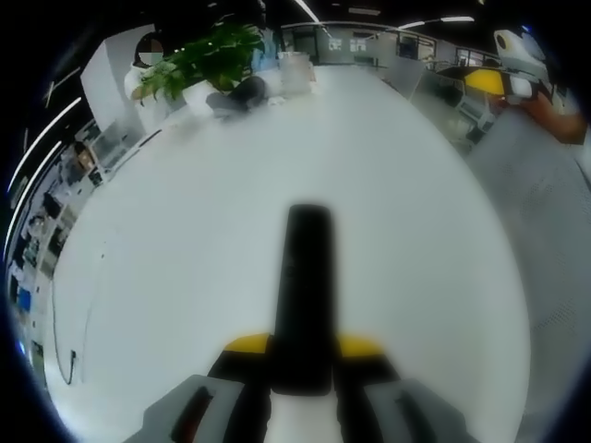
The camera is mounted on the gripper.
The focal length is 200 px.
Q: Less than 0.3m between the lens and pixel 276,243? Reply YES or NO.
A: YES
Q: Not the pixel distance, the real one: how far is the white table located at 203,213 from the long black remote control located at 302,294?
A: 0.159m
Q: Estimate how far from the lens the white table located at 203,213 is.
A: 0.205m
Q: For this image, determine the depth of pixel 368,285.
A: 0.139m
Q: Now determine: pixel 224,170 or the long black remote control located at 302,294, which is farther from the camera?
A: pixel 224,170
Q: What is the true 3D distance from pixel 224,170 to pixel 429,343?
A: 0.305m
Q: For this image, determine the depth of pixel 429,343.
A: 0.105m
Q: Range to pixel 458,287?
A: 0.124m
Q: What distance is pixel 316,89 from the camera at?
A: 0.413m
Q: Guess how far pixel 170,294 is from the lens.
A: 0.150m
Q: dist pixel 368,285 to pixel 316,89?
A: 0.513m
